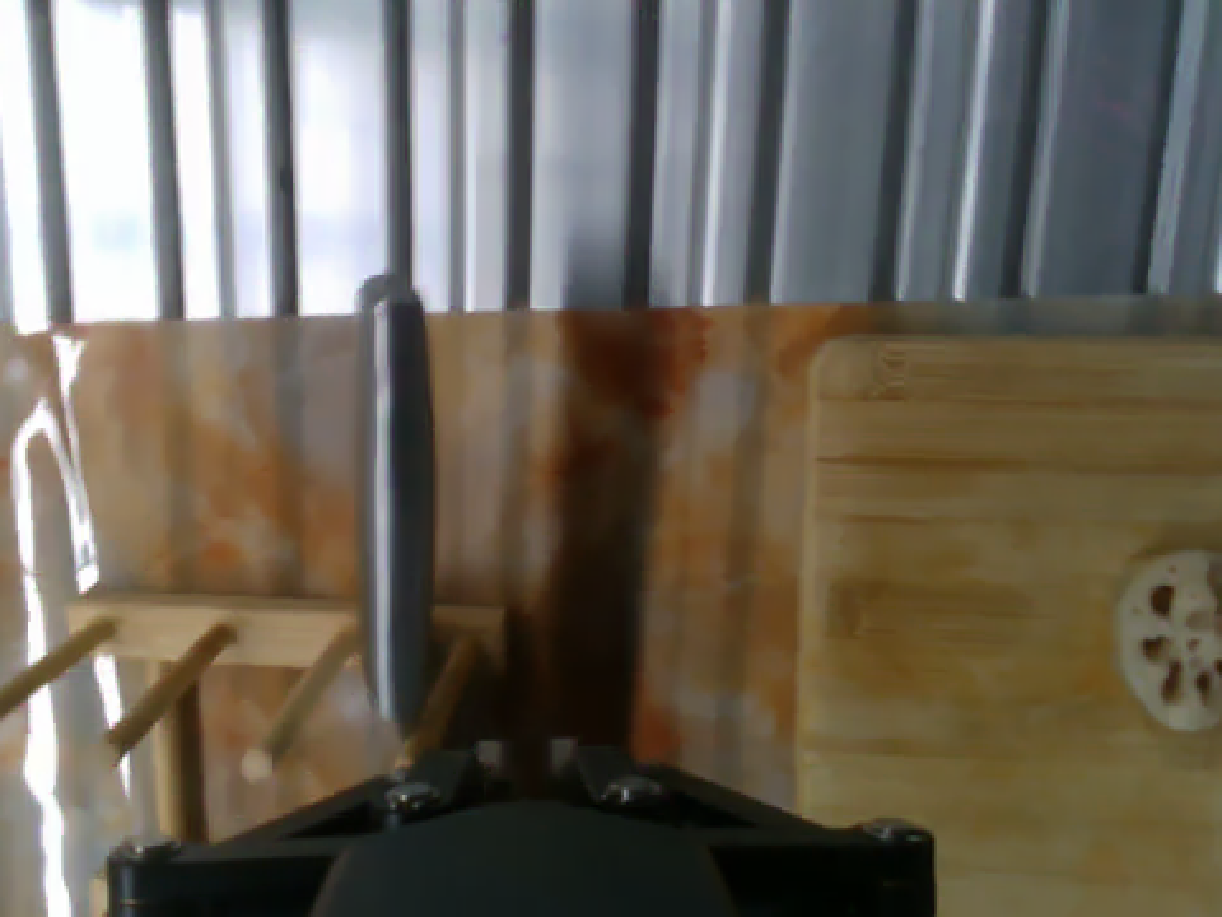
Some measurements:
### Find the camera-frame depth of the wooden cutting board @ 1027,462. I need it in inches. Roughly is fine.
Close to 14 in.

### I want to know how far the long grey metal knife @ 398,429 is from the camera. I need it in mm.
Estimated at 300 mm.

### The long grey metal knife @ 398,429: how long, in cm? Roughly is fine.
around 12 cm

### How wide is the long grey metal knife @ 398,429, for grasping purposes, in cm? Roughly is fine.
Close to 2 cm.

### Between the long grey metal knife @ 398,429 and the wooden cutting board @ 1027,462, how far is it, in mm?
About 200 mm apart.

